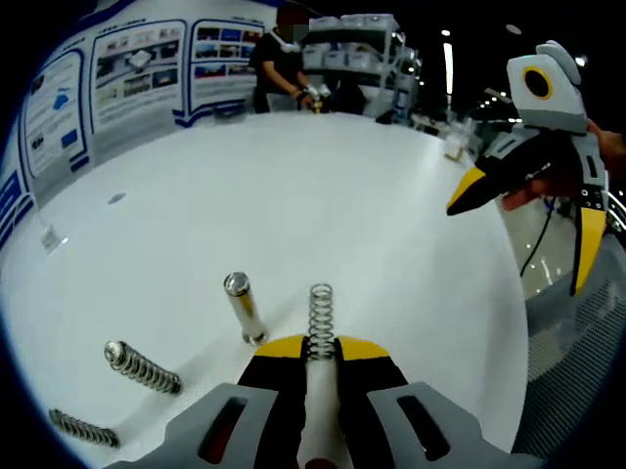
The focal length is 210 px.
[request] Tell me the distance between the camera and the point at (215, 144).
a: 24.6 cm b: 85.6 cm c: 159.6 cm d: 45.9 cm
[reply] d
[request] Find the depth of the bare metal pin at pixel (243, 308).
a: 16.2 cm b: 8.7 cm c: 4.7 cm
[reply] b
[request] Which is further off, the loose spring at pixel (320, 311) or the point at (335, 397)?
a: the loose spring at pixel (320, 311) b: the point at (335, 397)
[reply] a
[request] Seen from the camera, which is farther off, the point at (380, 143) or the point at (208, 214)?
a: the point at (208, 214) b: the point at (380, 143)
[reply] b
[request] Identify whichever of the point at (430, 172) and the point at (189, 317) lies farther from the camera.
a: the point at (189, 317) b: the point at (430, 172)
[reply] b
